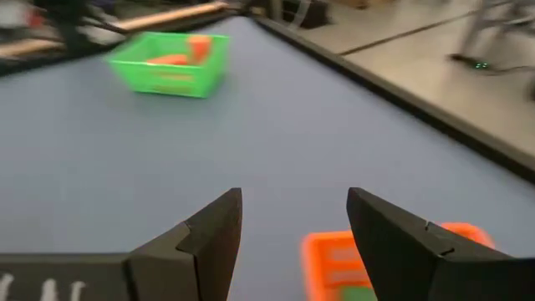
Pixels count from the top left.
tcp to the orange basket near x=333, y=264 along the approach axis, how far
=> 0.048 m
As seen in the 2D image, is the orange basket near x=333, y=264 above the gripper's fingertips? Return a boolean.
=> False
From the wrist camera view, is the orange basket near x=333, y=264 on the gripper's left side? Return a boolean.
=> False
